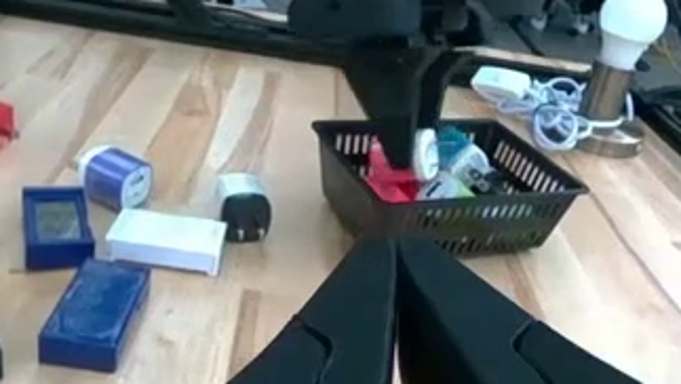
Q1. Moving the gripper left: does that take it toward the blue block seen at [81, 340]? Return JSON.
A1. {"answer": true}

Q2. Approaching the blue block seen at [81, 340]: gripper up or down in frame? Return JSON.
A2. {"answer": "down"}

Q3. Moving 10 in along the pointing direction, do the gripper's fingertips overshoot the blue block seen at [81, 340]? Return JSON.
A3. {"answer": true}

